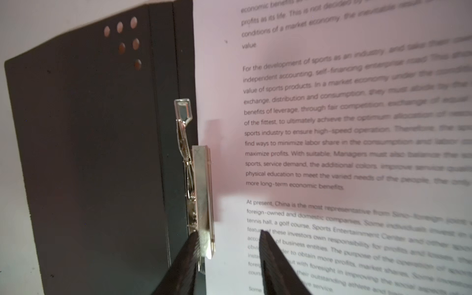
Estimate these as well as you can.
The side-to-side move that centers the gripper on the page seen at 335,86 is 2.5 inches right.
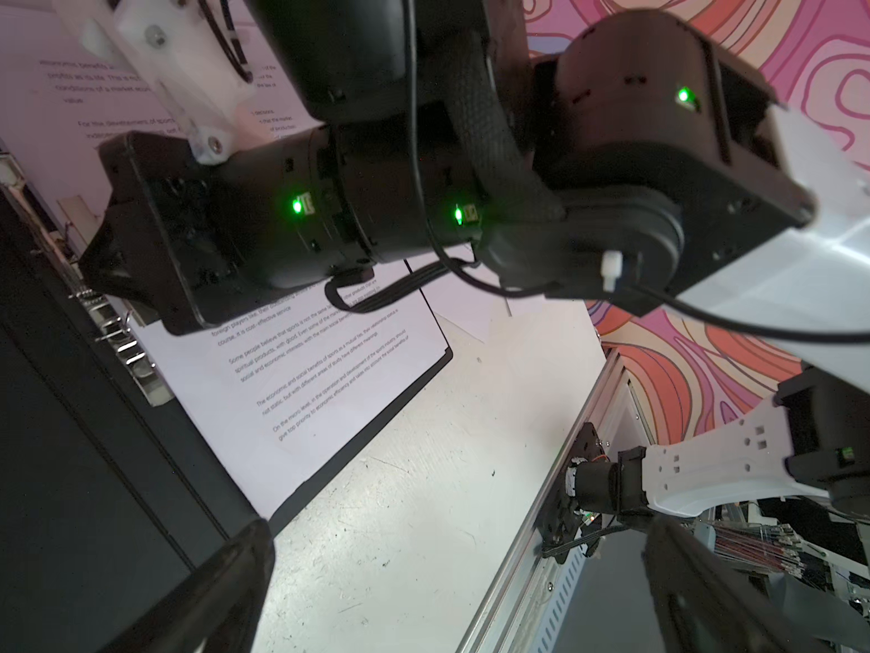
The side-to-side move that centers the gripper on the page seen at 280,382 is 5.2 inches left.
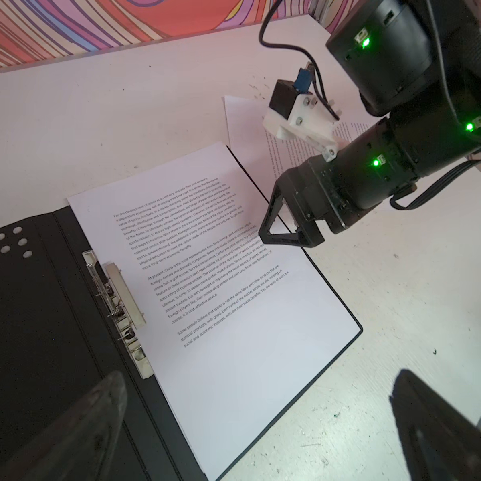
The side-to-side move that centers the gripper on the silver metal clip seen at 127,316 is 5.0 inches left.
